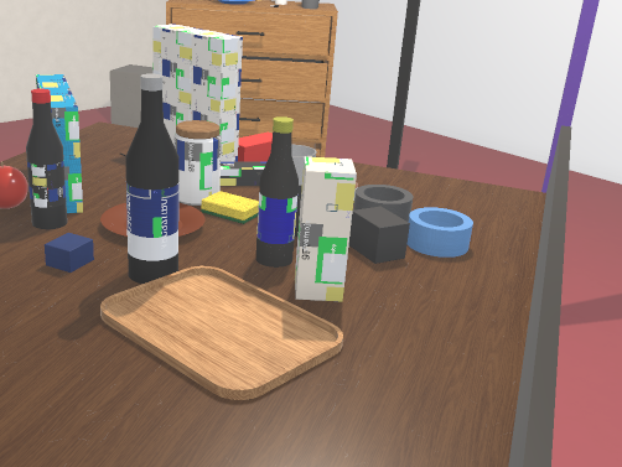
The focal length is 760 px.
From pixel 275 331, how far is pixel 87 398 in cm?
27.4

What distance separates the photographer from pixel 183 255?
4.006ft

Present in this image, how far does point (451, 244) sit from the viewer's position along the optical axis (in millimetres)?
1291

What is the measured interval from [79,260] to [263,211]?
292 millimetres

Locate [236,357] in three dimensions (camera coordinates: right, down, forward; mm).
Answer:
(-94, 156, 949)

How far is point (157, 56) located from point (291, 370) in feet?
3.055

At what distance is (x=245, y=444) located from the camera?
0.799 m

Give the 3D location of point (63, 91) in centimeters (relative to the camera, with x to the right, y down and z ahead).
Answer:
(-45.4, -26.2, 137.9)

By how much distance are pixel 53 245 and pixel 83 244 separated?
0.044 meters

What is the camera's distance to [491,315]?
111.9cm

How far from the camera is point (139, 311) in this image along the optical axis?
103.5 centimetres

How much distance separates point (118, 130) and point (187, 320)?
968mm

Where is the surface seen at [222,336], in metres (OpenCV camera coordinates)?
(-0.117, 0.135, 0.993)

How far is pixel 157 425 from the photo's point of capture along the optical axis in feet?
2.669

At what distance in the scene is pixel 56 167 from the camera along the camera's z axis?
1.244 m

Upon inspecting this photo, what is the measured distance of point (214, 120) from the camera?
155.9 centimetres

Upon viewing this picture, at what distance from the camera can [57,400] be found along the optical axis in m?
0.837
